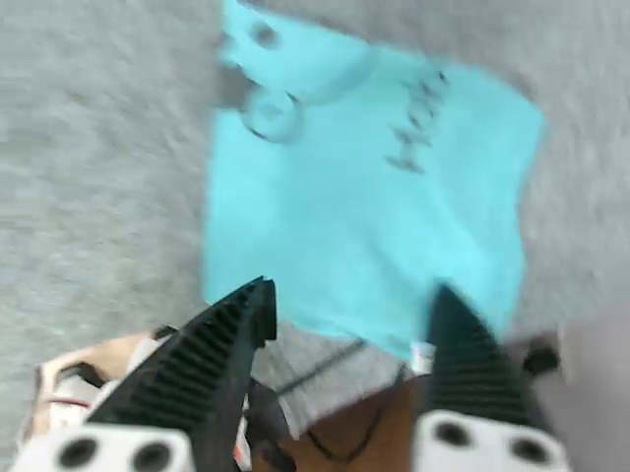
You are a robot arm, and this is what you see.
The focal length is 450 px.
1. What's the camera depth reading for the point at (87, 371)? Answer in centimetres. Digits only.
24.5
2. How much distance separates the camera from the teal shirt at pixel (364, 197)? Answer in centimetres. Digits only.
24.0
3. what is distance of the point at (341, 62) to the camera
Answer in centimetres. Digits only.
22.3
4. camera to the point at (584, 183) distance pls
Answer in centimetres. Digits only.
25.3
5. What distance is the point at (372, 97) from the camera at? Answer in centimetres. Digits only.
22.9
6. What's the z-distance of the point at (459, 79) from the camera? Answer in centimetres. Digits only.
23.2
